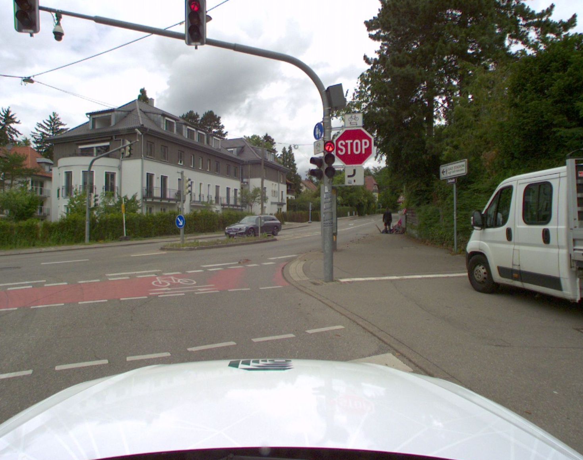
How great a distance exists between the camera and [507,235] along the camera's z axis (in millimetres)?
6846

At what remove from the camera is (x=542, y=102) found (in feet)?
30.7

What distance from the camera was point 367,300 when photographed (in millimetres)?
7052

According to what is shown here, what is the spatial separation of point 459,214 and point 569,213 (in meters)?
9.50

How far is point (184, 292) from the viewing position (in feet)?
24.8

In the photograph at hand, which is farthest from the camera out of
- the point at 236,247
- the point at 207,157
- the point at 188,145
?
the point at 207,157

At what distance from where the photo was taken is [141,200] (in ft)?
113

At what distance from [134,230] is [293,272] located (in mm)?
20491

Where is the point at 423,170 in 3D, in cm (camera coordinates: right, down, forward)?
(636, -296, 1976)

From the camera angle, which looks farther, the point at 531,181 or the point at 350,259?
the point at 350,259

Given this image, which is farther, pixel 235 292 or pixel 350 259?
pixel 350 259

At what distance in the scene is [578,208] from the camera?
564 centimetres

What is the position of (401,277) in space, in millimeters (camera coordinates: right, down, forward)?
(2490, 1083, 9337)

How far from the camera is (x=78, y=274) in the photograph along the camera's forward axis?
392 inches

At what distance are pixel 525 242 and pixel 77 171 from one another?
35.7 metres

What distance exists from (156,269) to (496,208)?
328 inches

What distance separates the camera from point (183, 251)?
640 inches

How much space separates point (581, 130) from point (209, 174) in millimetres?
40552

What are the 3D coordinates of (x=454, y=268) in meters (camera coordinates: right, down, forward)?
(4.21, 0.99, 10.75)

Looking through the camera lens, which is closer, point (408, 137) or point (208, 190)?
point (408, 137)

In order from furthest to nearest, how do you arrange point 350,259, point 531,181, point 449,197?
point 449,197 → point 350,259 → point 531,181

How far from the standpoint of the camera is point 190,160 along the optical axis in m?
41.9

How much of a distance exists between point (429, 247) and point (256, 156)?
46993 millimetres
